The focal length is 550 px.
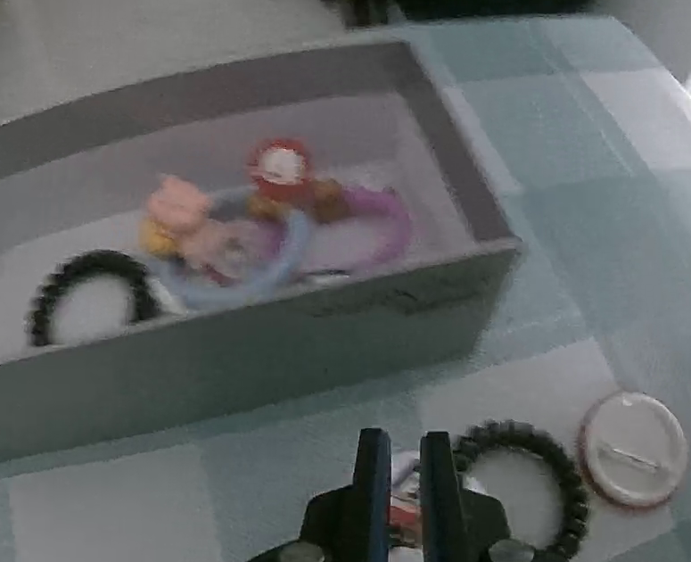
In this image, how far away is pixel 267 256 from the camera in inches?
7.29

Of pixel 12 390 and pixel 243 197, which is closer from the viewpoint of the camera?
pixel 12 390

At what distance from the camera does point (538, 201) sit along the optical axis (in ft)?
0.715

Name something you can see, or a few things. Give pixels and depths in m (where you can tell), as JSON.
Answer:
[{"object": "round pin badge", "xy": [405, 501], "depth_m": 0.149}, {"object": "grey box", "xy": [188, 367], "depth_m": 0.137}, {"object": "black spiral hair tie", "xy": [526, 484]}]

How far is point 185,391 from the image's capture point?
0.149 m

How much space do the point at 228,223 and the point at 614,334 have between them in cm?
14.8

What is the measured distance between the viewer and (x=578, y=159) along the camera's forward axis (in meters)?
0.232

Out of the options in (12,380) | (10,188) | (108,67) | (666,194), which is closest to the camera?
(12,380)

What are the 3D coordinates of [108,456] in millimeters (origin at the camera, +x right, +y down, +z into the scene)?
(-78, 55, 161)

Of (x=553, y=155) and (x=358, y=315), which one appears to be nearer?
(x=358, y=315)

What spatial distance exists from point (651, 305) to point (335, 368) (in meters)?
0.126

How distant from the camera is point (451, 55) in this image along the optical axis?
0.273 meters

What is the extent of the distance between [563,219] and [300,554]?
0.180 m

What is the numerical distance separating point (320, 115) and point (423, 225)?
57 mm

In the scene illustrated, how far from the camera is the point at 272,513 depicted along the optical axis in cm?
15.3

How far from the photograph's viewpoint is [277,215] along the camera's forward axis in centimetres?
19.0

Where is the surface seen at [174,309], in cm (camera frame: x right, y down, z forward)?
(-5.6, 0.9, 17.4)

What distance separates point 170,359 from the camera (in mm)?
132
